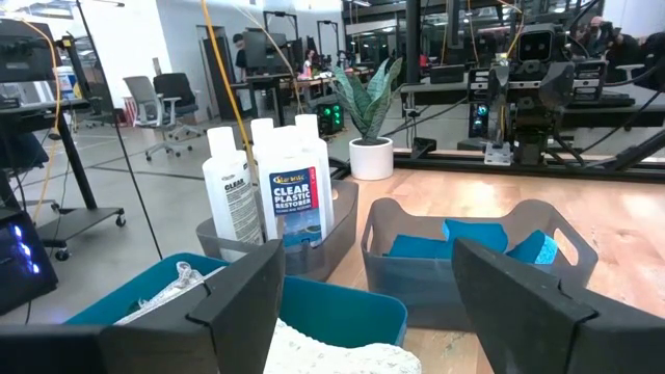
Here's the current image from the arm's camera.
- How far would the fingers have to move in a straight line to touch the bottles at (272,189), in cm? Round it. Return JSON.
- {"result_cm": 24}
